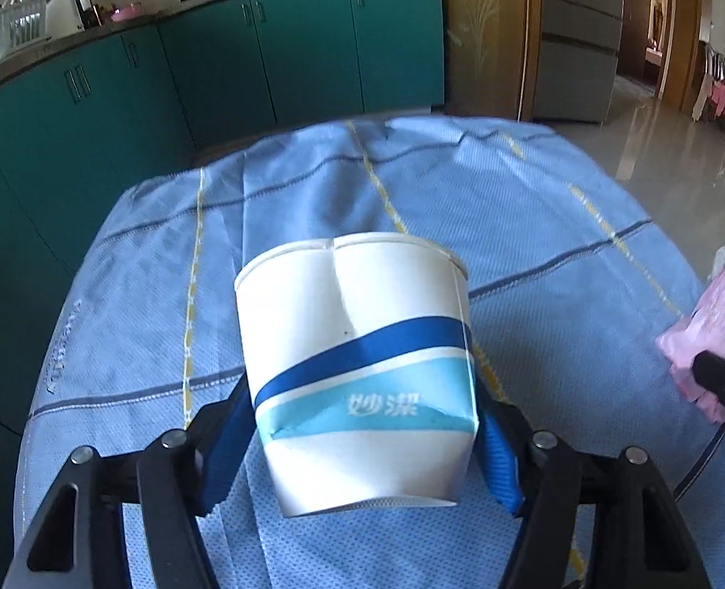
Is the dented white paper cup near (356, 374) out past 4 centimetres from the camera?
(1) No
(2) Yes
2
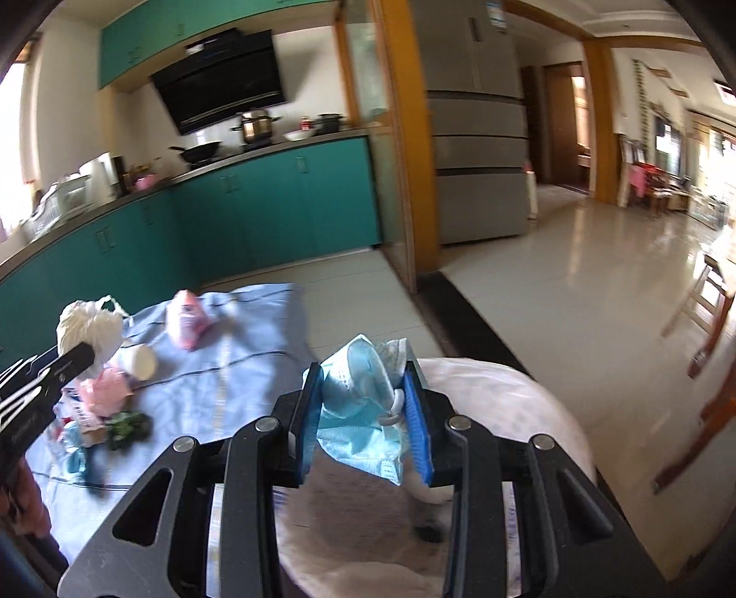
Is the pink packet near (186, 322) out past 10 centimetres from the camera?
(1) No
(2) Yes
2
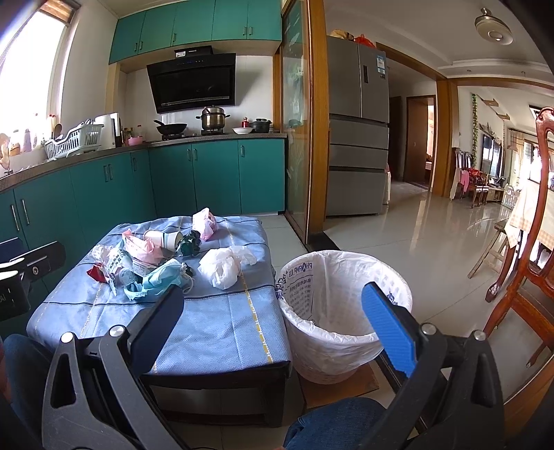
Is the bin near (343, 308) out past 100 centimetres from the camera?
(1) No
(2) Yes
1
